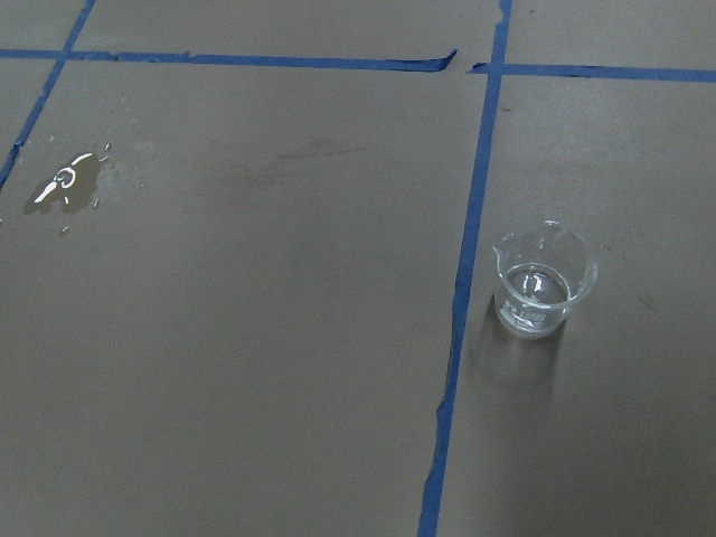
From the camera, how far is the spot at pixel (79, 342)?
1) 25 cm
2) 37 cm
2
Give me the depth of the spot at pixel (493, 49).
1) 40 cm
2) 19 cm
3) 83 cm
1
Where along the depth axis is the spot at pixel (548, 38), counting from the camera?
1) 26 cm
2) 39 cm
2
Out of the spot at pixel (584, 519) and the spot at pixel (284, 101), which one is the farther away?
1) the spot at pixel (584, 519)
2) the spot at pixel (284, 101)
2
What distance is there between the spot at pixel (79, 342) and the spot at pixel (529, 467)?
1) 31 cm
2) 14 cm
1
